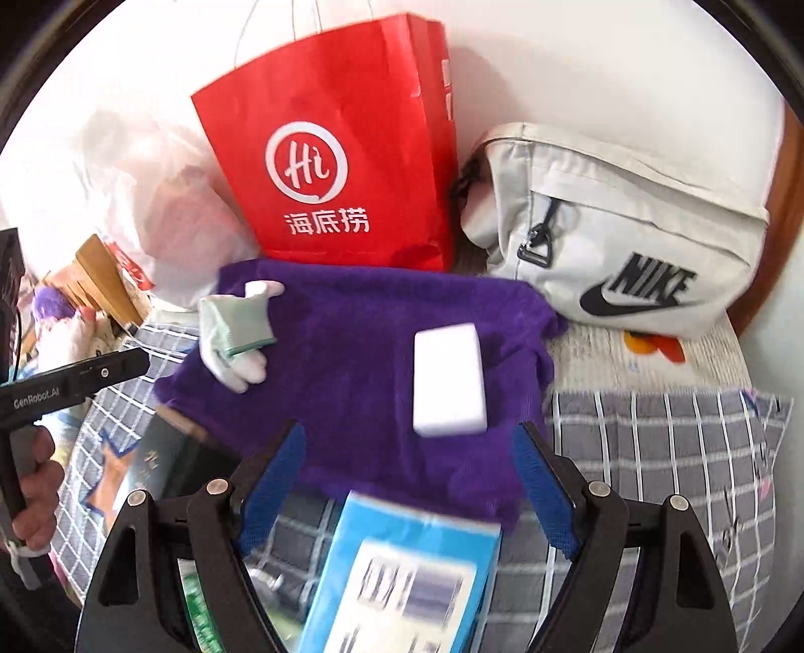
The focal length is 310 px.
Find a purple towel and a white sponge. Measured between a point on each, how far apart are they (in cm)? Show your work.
Purple towel: at (344, 325), depth ≈ 31.1 cm
White sponge: at (447, 368), depth ≈ 22.7 cm
Difference in the image plane ≈ 10.1 cm
Depth difference = 31.1 − 22.7 = 8.4 cm
Total distance = √(difference in the image plane² + depth difference²) = √(10.1² + 8.4²) = 13.1 cm
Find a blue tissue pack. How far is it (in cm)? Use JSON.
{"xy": [403, 576], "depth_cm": 12.8}
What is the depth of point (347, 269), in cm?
31.9
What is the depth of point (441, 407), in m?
0.212
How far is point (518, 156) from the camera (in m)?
0.210
